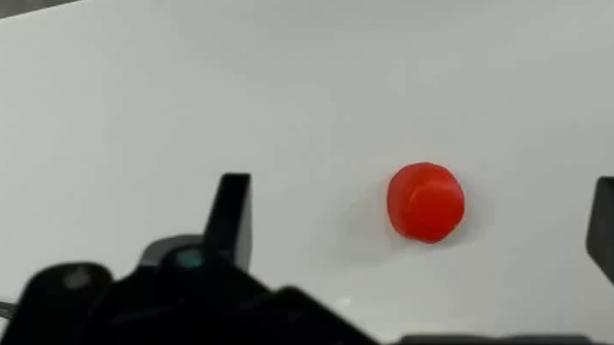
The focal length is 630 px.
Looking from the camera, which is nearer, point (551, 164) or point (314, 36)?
point (314, 36)

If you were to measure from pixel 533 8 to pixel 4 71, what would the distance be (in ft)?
1.270

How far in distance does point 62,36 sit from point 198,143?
4.85 inches

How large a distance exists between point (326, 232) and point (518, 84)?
185mm

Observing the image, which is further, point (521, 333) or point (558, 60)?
point (521, 333)

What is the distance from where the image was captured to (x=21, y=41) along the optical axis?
442 millimetres

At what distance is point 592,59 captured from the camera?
47.6cm

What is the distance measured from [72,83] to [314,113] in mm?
177

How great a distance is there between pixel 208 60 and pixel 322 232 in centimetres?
15.8

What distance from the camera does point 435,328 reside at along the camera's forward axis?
1.711 feet

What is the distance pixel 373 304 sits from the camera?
1.679ft

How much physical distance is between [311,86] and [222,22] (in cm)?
8.0

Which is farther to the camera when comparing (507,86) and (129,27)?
(507,86)

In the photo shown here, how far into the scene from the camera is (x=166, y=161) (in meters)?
0.472

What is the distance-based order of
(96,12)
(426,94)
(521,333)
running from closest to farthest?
(96,12)
(426,94)
(521,333)

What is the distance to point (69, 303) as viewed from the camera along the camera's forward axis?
10.3 centimetres

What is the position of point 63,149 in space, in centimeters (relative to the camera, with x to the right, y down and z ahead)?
(-18.0, -1.7, 46.4)

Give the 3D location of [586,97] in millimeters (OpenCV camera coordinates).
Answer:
(213, -58, 483)

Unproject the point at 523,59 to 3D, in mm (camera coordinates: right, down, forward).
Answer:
(162, -85, 472)

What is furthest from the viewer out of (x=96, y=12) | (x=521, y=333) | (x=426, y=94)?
(x=521, y=333)

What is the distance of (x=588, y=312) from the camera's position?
0.527 metres

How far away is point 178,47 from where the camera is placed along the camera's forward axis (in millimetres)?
452

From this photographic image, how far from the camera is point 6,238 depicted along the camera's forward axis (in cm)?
47.7
